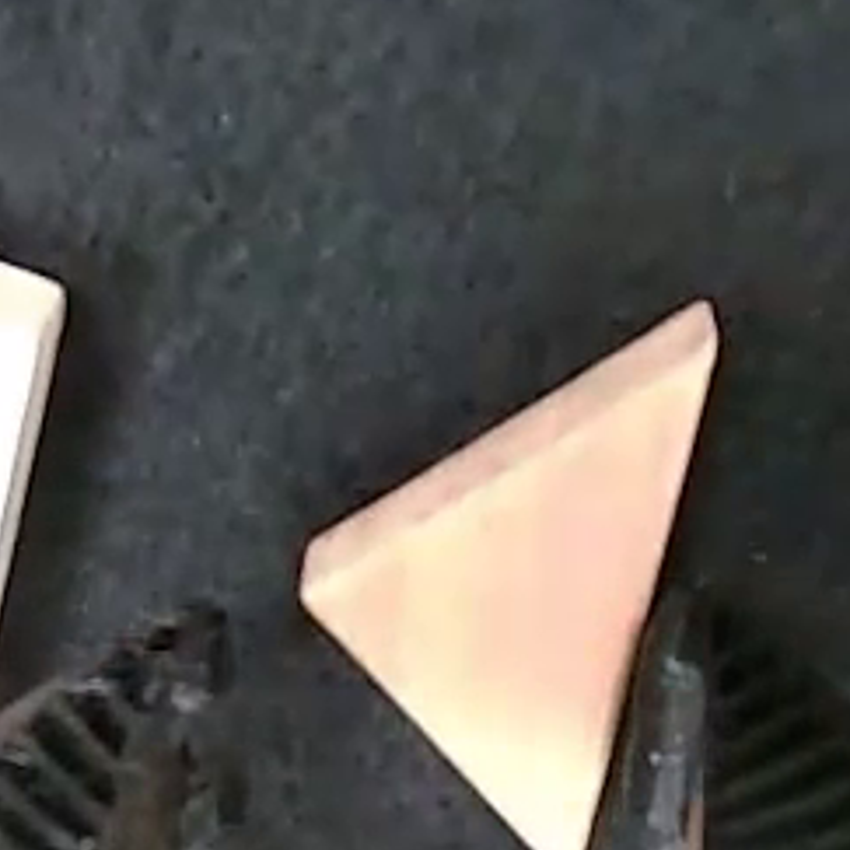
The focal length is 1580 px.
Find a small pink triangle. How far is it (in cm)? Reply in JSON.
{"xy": [526, 575], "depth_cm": 11.9}
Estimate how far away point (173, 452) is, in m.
0.119
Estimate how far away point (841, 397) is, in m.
0.114
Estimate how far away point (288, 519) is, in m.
0.122
